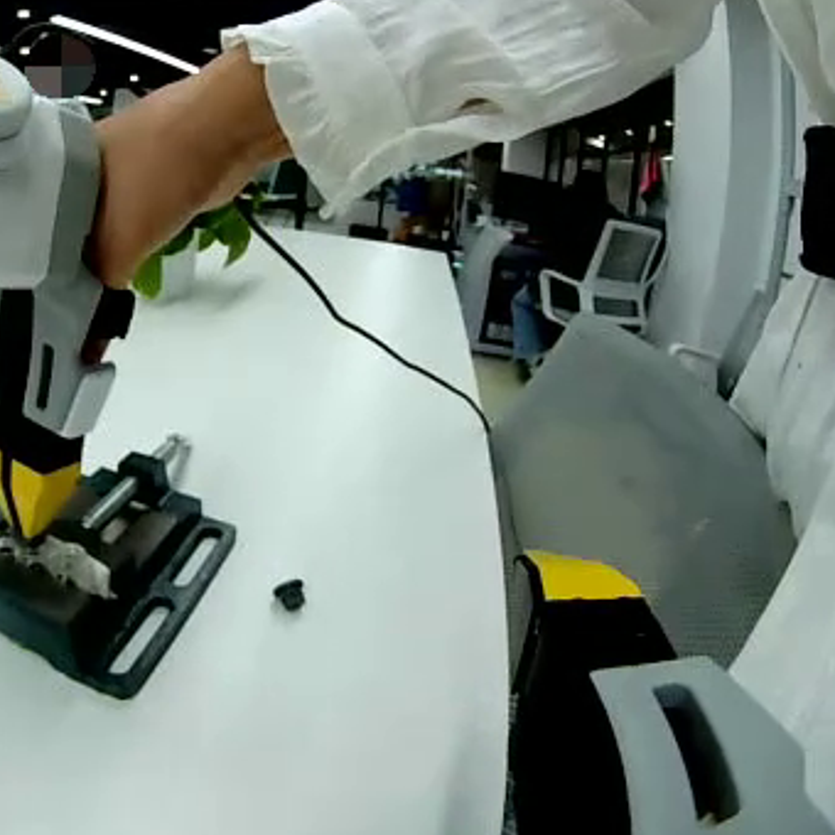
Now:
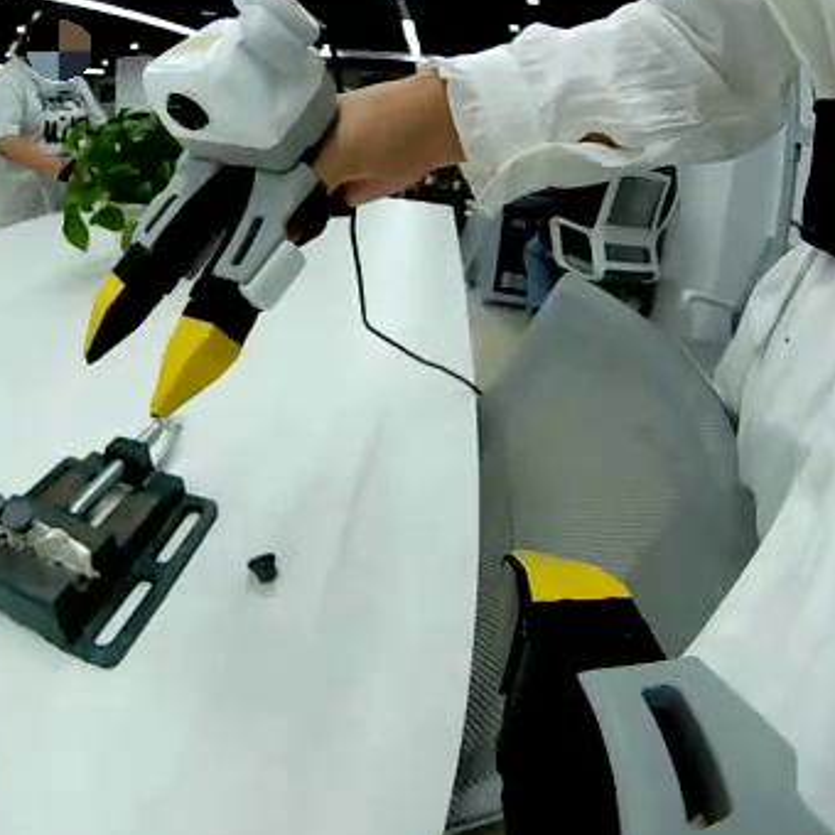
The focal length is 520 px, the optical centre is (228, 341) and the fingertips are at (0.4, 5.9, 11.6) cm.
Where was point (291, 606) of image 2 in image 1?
[318, 636]
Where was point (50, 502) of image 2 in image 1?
[61, 515]
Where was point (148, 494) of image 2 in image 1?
[165, 514]
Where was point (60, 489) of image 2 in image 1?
[70, 504]
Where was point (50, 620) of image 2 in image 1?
[62, 644]
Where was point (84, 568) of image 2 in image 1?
[100, 588]
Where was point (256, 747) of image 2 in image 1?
[279, 783]
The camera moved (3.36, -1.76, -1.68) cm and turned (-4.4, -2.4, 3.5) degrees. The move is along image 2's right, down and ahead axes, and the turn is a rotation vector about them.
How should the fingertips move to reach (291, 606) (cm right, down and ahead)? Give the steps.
In image 1: (318, 636)
Lens distortion: too large to triangulate
Depth by eye: about 27.8 cm
Right of the camera: about 3.7 cm
Down from the camera: about 15.8 cm
Offset = (right, down, depth) - fingertips = (3.7, 15.8, 27.8) - (0.4, 5.9, 11.6) = (3.3, 9.9, 16.2) cm
Would the fingertips close on that exact spot? no
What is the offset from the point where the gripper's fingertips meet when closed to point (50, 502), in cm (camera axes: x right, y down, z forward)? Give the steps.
In image 1: (61, 515)
Lens distortion: large, but it mostly cancels out here
Corrected for the turn = (61, 515) rotated by (4.4, 2.4, -3.5) degrees = (98, 479)
Disparity in x = 98 - 50 = 48 px
Pixels from centre = 98 - 228 = -130 px
Depth = (focal length * move right - pixels from centre * move ahead) / disparity = (520 * 3.36 - (-130) * (-1.68)) / 48 = (1747.2 - 218.4) / 48 = 1528.8 / 48 = 31.8 cm
Right of the camera: about -11.9 cm
Down from the camera: about 10.7 cm
Offset = (right, down, depth) - fingertips = (-11.9, 10.7, 31.8) - (0.4, 5.9, 11.6) = (-12.3, 4.8, 20.2) cm
Would the fingertips close on that exact spot? no
